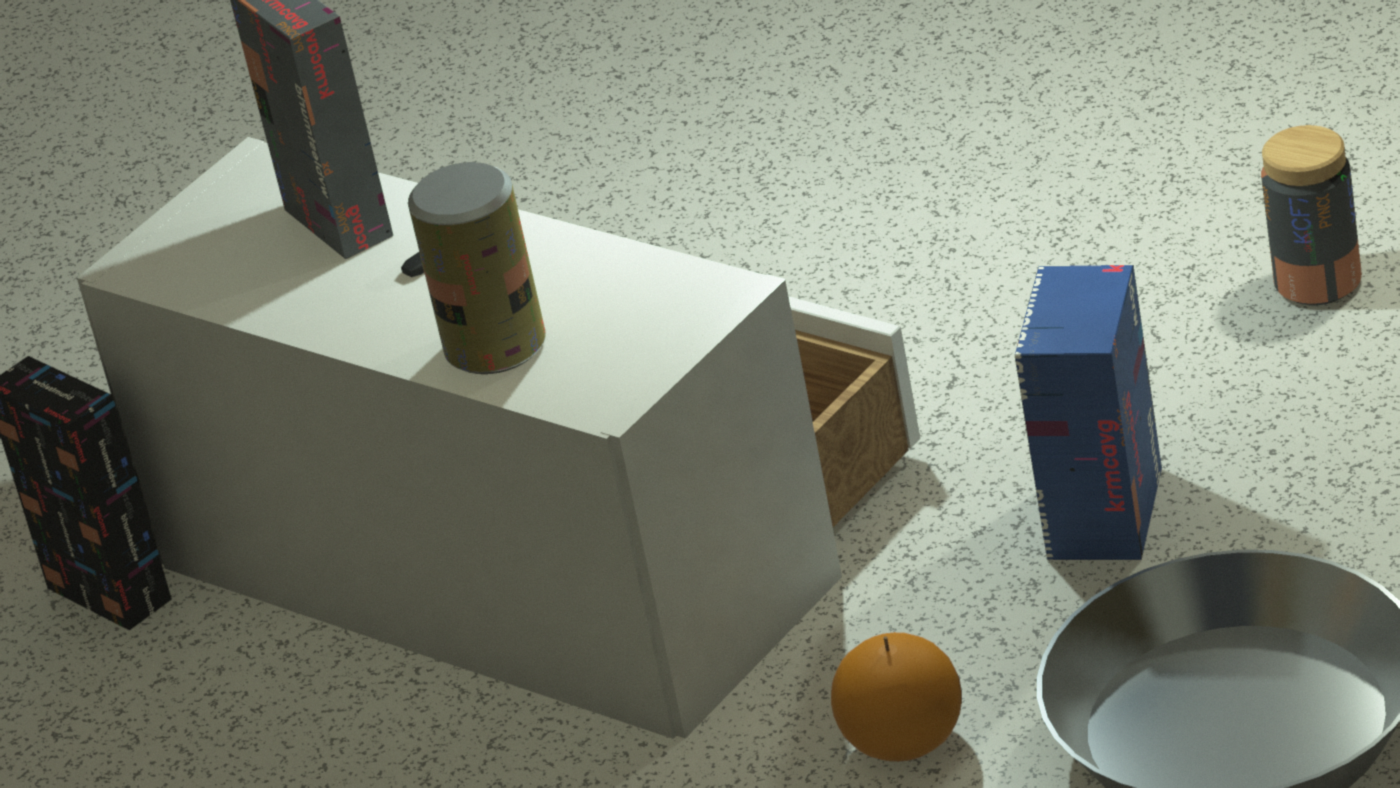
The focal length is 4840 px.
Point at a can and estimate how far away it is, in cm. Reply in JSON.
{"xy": [477, 267], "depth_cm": 299.4}
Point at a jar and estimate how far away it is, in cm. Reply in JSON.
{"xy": [1310, 215], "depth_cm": 332.3}
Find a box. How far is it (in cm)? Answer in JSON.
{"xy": [1089, 412], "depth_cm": 311.0}
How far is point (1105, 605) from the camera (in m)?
3.081
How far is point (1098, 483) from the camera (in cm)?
314.3
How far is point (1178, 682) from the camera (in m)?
3.061
